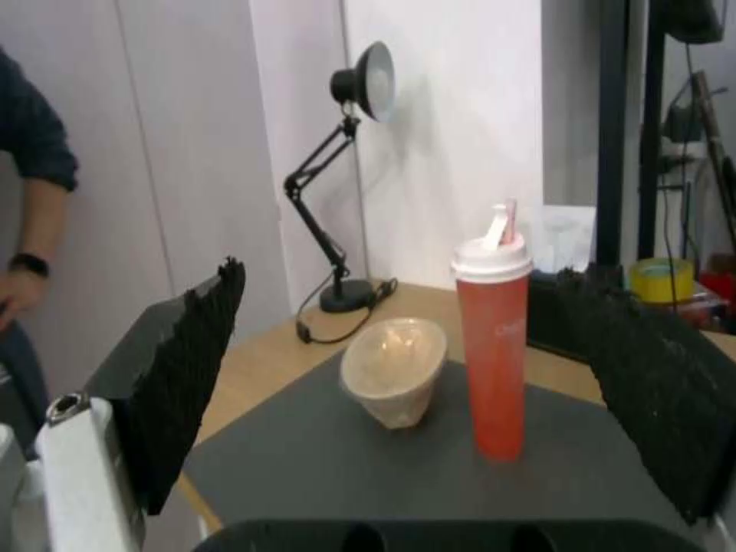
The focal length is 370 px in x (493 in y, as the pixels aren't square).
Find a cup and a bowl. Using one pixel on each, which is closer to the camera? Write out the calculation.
Cup: pixel (495, 360), depth ≈ 40.7 cm
Bowl: pixel (394, 372), depth ≈ 59.1 cm
Comparison: 40.7 < 59.1
Answer: cup
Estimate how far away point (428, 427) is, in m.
0.513
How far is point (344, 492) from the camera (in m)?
0.436
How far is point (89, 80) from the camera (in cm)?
95.9
